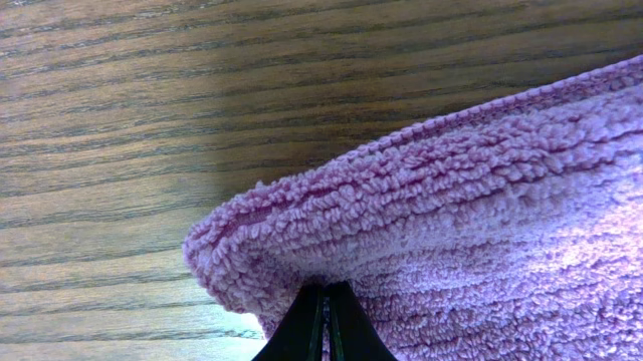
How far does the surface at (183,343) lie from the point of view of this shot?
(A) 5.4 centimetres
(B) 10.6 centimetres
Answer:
B
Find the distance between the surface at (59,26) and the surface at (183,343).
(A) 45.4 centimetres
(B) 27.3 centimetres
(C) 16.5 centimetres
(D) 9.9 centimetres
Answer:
D
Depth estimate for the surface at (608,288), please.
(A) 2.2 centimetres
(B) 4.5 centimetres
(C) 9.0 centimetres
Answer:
C
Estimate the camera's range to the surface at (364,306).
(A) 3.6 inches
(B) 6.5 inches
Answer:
A
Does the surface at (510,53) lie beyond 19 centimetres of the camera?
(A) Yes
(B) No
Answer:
B
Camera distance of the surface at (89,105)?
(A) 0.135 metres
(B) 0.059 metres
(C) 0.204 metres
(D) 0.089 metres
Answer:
D
